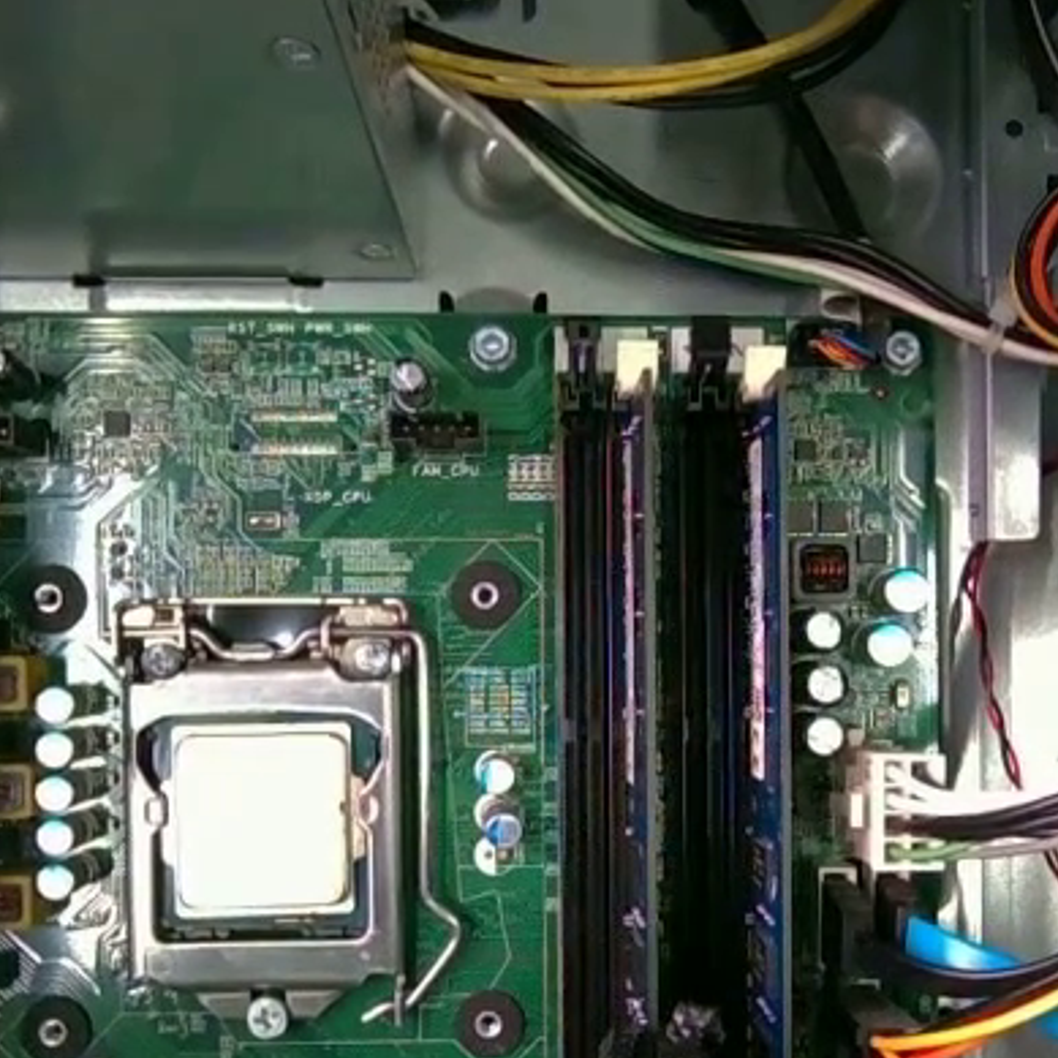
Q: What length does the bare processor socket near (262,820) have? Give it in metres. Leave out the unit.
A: 0.066
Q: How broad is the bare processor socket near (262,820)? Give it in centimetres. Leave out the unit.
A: 4.7
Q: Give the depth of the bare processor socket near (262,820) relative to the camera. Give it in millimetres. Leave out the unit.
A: 181
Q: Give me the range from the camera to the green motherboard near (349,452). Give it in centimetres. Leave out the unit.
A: 18.8
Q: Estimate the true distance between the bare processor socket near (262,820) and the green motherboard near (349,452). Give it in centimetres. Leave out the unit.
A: 6.5
